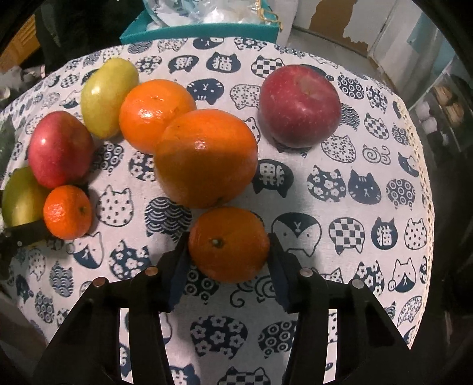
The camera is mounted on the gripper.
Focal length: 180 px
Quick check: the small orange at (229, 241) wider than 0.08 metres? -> nope
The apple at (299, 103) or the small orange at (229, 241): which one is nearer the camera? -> small orange
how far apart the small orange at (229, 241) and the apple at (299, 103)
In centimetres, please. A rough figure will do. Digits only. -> 10
